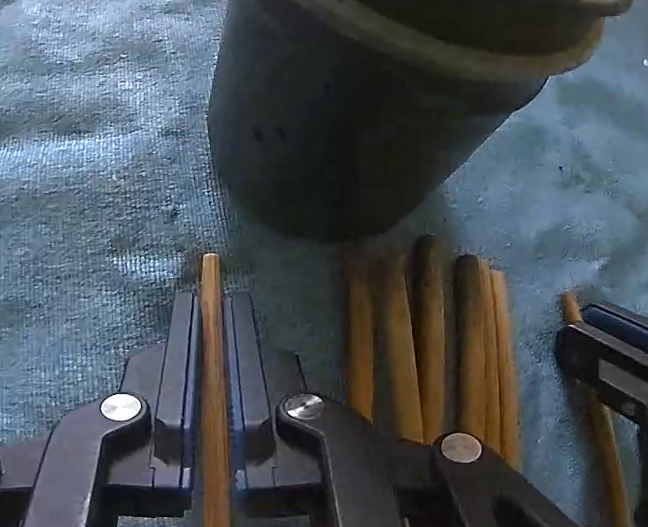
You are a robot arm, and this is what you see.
Input: Tell me how far into the scene the spot at pixel (116, 239) sits, measured from the camera. Answer in mm. A rough figure will do. Digits only.
Output: 129
Input: Checking: how far is the spot at pixel (338, 256) from the spot at pixel (116, 239) in mm? A rough figure will do. Digits only.
Output: 64
Input: Depth to the spot at pixel (17, 267), please. Answer in mm. A rough figure will do. Digits only.
Output: 117
Input: How much distance separates the camera from the spot at pixel (338, 256) in mm? A rough figure will do. Digits only.
Output: 148
Input: is the camera less than 30mm away from the spot at pixel (546, 3)
Output: No.
Input: I want the one farther from the camera, the spot at pixel (22, 136) or the spot at pixel (397, 50).
Output: spot at pixel (22, 136)
Input: What's the distance between the spot at pixel (61, 242) and the spot at pixel (546, 3) in mm? A rough figure will do. Digits only.
Output: 126
